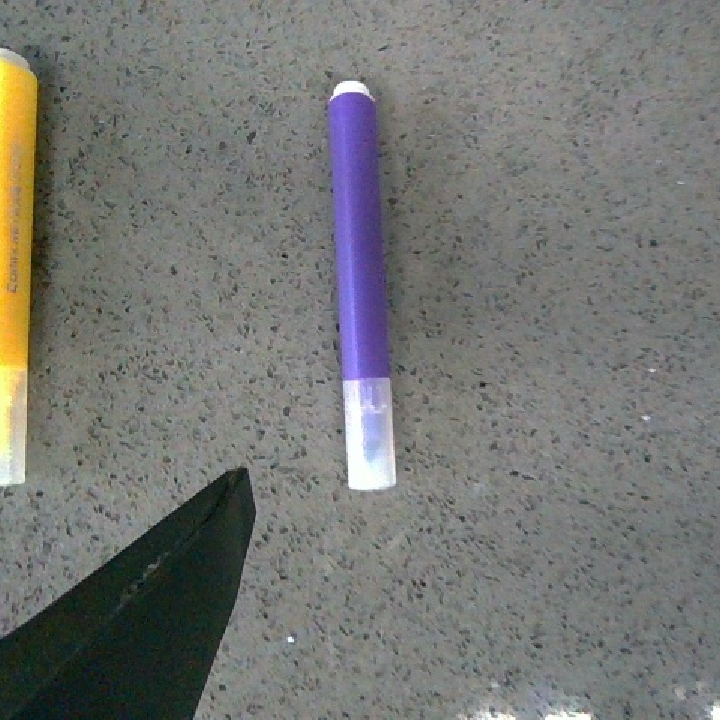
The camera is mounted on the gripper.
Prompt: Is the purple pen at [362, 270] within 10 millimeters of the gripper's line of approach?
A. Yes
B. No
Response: B

